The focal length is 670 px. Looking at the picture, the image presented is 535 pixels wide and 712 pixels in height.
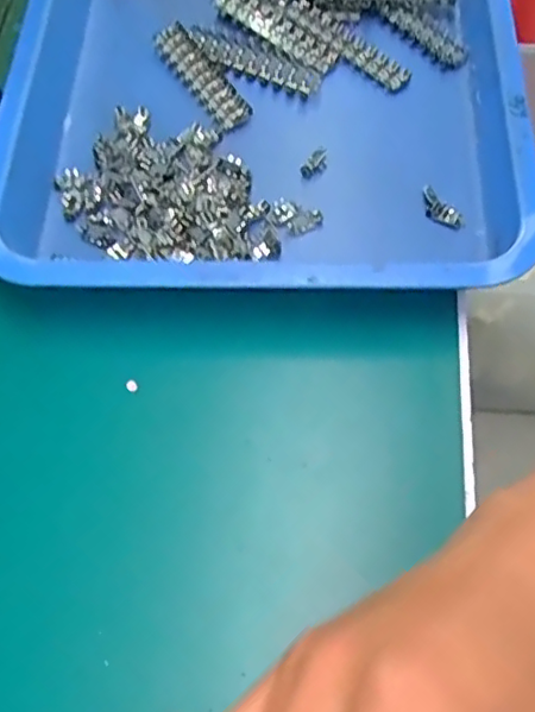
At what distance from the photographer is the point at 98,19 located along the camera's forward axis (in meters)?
0.60

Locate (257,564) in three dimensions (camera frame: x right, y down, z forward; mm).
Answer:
(-7, 150, 466)

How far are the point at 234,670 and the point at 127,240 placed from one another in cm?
29.6

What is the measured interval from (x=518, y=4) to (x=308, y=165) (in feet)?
4.07

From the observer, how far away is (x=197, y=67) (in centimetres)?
53.4

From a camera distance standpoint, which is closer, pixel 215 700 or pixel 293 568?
pixel 215 700

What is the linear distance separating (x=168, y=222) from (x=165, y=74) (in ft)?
0.49

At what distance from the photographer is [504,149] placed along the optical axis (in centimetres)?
45.5

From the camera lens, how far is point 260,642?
1.478 ft

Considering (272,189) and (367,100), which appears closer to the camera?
(272,189)

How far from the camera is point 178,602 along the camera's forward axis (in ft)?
1.46

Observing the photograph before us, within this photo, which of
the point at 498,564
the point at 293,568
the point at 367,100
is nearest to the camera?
the point at 498,564

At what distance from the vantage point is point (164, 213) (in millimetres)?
458

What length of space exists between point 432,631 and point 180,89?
461mm

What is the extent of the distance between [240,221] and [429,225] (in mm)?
123

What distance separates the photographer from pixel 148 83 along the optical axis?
540 mm

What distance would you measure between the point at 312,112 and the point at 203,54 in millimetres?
95

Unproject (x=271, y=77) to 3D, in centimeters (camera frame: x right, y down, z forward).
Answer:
(0.6, -19.4, 52.7)

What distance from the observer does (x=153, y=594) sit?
1.446ft

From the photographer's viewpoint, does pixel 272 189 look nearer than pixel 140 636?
No

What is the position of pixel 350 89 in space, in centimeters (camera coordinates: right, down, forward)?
(6.2, -18.7, 52.3)

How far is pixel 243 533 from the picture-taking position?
47.0 centimetres

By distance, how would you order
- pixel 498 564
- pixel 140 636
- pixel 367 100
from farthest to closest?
pixel 367 100 → pixel 140 636 → pixel 498 564
